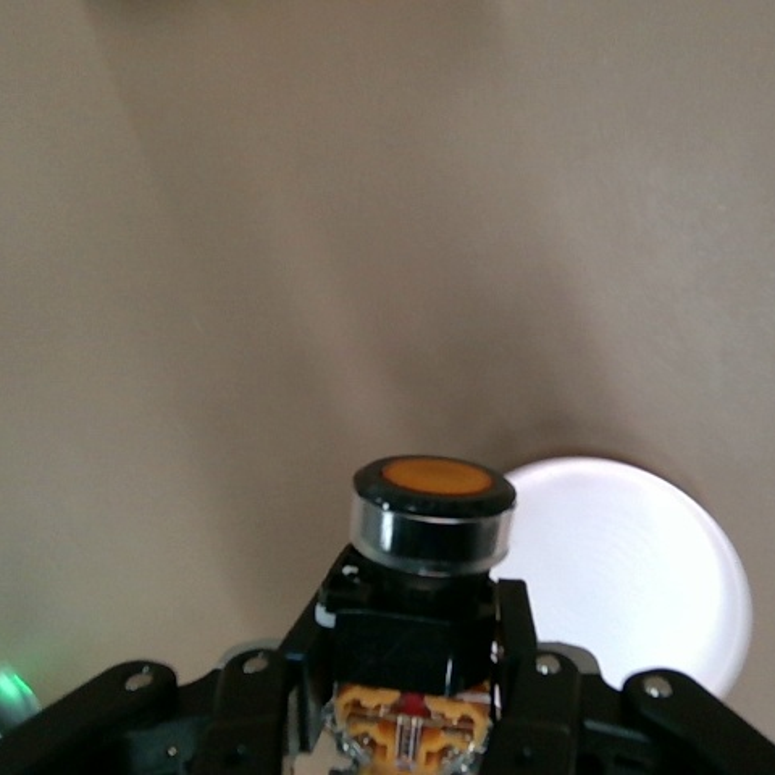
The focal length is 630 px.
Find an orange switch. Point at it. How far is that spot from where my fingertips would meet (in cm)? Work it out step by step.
Where the fingertips would meet: pixel (426, 617), depth ≈ 16.4 cm
Orange switch: pixel (428, 557), depth ≈ 12.4 cm
Ahead = object depth - fingertip depth = 12.4 - 16.4 = -4.0 cm
Right of the fingertips ≈ 0.3 cm
Down from the fingertips ≈ -2.7 cm
Total distance = √(ahead² + right² + down²) = √((-4.0)² + 0.3² + (-2.7)²) = 4.8 cm
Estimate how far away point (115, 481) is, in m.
0.451
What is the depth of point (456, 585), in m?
0.128
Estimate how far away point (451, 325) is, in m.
0.391
